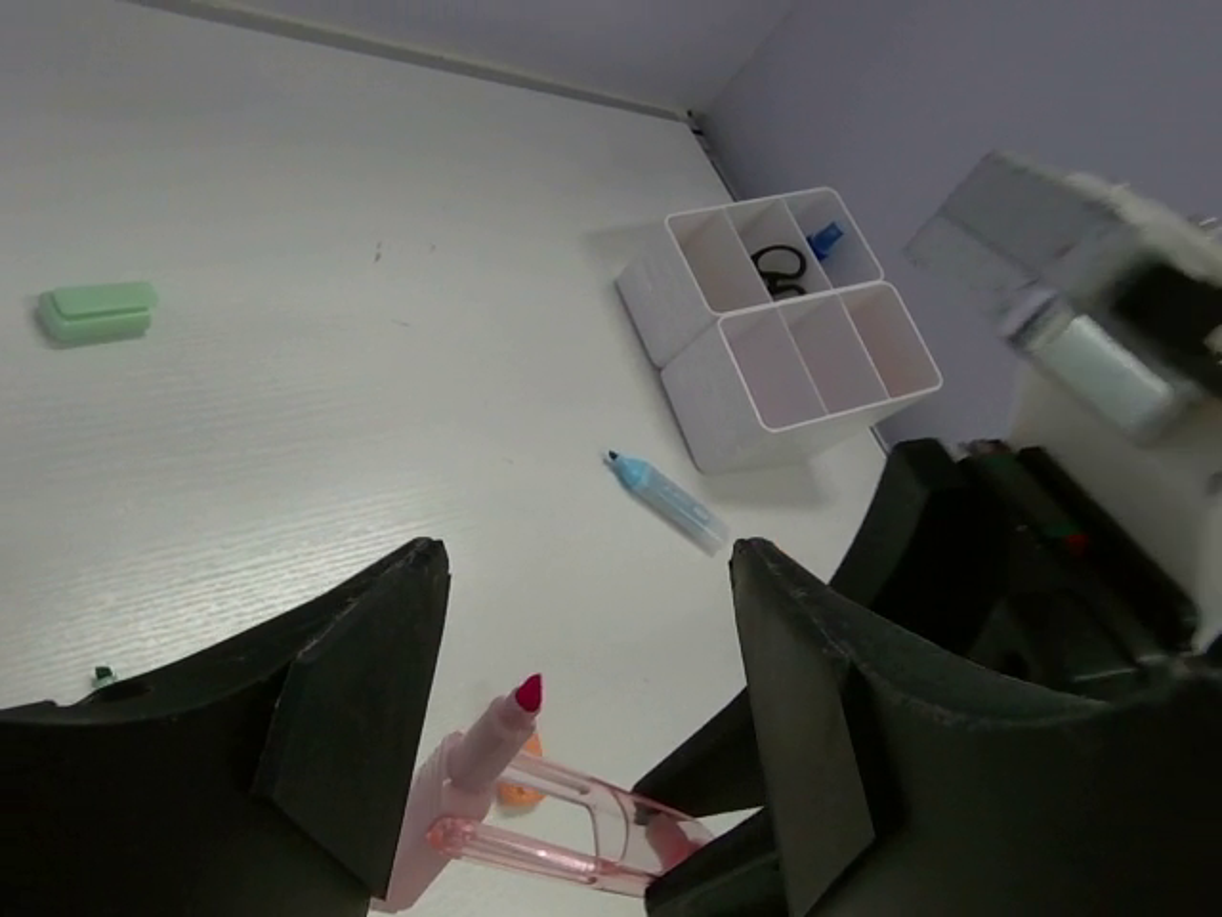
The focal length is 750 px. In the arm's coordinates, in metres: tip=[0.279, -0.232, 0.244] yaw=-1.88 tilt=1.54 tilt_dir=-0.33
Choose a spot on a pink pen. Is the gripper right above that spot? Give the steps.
Pink pen: at (478, 746)
Spot straight below the gripper: (287, 792)
Gap right in the image ≈ -0.004 m
Gap up in the image ≈ -0.031 m, ignoring height (the point only appears above the landing spot because of the viewpoint)
Image right, in the arm's axes = (cos(yaw), sin(yaw)) = (cos(-1.88), sin(-1.88)) = (-0.304, -0.953)
Image up, in the arm's axes = (-sin(yaw), cos(yaw)) = (0.953, -0.304)
Move = gap right × image right + gap up × image up = -0.004 × (-0.304, -0.953) + (-0.031) × (0.953, -0.304) = (-0.028, 0.013) m
New position = tip + move = (0.279, -0.232) + (-0.028, 0.013) = (0.251, -0.219) m
Length of the move = √((-0.028)² + 0.013²) = 0.031 m
Lined up (within 0.02 m)? 0.031 ≥ 0.02, so no
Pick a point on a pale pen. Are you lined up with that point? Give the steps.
Pale pen: at (663, 497)
Spot straight below the gripper: (287, 792)
Gap right in the image ≈ 0.191 m
Gap up in the image ≈ 0.210 m
Image right, in the arm's axes = (cos(yaw), sin(yaw)) = (cos(-1.88), sin(-1.88)) = (-0.304, -0.953)
Image up, in the arm's axes = (-sin(yaw), cos(yaw)) = (0.953, -0.304)
Move = gap right × image right + gap up × image up = 0.191 × (-0.304, -0.953) + 0.210 × (0.953, -0.304) = (0.142, -0.246) m
New position = tip + move = (0.279, -0.232) + (0.142, -0.246) = (0.421, -0.478) m
Length of the move = √(0.142² + (-0.246)²) = 0.284 m
Lined up (within 0.02 m)? 0.284 ≥ 0.02, so no
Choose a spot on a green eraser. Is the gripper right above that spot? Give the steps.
Green eraser: at (94, 312)
Spot straight below the gripper: (287, 792)
Gap right in the image ≈ -0.138 m
Gap up in the image ≈ 0.182 m
Image right, in the arm's axes = (cos(yaw), sin(yaw)) = (cos(-1.88), sin(-1.88)) = (-0.304, -0.953)
Image up, in the arm's axes = (-sin(yaw), cos(yaw)) = (0.953, -0.304)
Move = gap right × image right + gap up × image up = -0.138 × (-0.304, -0.953) + 0.182 × (0.953, -0.304) = (0.215, 0.076) m
New position = tip + move = (0.279, -0.232) + (0.215, 0.076) = (0.494, -0.156) m
Length of the move = √(0.215² + 0.076²) = 0.228 m
Lined up (within 0.02 m)? 0.228 ≥ 0.02, so no
